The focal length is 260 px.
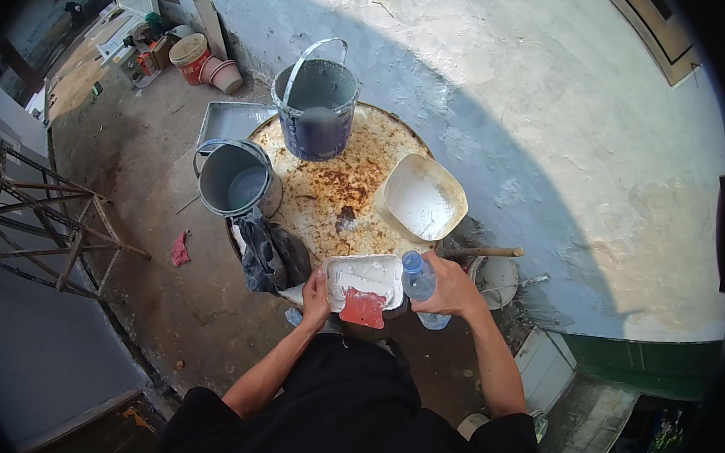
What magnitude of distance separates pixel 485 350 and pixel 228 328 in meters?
1.470

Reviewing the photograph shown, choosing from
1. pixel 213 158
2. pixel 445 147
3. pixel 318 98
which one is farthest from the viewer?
pixel 445 147

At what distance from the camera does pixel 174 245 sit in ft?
4.348

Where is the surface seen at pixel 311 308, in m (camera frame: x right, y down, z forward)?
(-0.101, 0.162, 0.483)

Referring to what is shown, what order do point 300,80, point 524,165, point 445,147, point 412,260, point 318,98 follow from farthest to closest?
point 445,147 → point 524,165 → point 318,98 → point 300,80 → point 412,260

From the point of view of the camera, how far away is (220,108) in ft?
3.395

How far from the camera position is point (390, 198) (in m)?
0.603

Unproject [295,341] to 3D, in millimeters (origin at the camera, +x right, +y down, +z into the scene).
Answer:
(-127, 222, 448)

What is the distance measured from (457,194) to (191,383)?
1864 millimetres

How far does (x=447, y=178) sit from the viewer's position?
1.798 ft

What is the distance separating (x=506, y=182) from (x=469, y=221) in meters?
0.463

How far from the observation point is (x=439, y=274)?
39.2 cm

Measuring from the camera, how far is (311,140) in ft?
1.751

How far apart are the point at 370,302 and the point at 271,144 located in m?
0.468

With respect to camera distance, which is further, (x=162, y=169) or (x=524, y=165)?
(x=162, y=169)

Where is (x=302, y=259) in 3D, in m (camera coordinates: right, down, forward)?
(-0.127, 0.069, 0.535)

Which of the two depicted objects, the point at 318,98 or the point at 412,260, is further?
the point at 318,98

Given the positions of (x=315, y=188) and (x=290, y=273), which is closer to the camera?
(x=290, y=273)

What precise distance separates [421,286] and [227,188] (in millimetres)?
504

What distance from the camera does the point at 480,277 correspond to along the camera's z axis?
153.8cm

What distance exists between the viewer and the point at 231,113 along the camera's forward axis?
103.8 cm

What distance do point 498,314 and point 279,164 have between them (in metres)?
1.720

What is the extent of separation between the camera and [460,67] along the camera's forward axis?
0.669 meters
